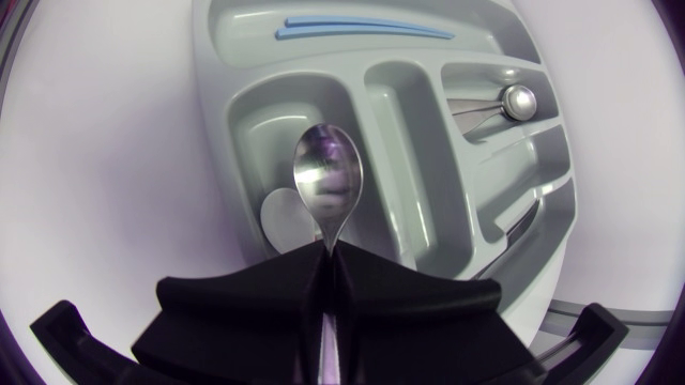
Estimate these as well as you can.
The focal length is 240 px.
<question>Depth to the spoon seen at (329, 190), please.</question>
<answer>Along the camera's viewing axis, the spoon seen at (329, 190) is 9.5 centimeters out.</answer>
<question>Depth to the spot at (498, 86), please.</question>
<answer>Along the camera's viewing axis, the spot at (498, 86) is 20.7 centimeters out.</answer>
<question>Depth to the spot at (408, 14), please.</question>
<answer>Along the camera's viewing axis, the spot at (408, 14) is 17.7 centimeters out.</answer>
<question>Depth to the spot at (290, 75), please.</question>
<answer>Along the camera's viewing axis, the spot at (290, 75) is 10.4 centimeters out.</answer>
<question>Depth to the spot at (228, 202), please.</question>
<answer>Along the camera's viewing axis, the spot at (228, 202) is 9.5 centimeters out.</answer>
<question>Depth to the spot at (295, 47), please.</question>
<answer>Along the camera's viewing axis, the spot at (295, 47) is 14.3 centimeters out.</answer>
